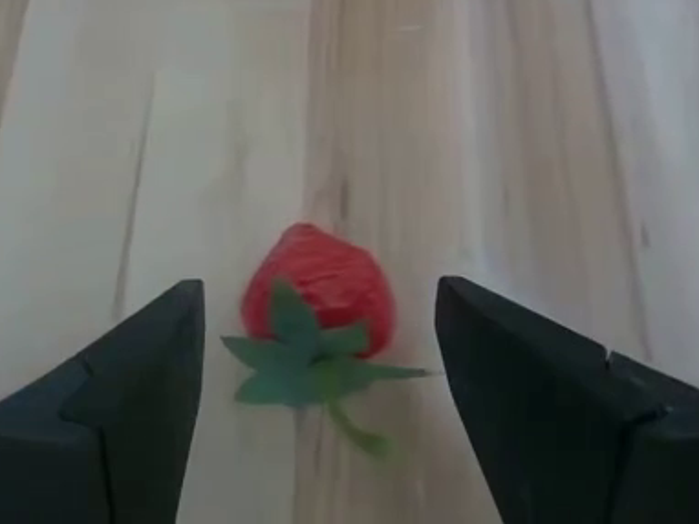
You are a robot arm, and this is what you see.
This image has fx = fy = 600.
Report the distance the red strawberry at pixel x=317, y=295 lies ahead of the fingertips along the gripper's heading. (in cm)
Answer: 0.6 centimetres.
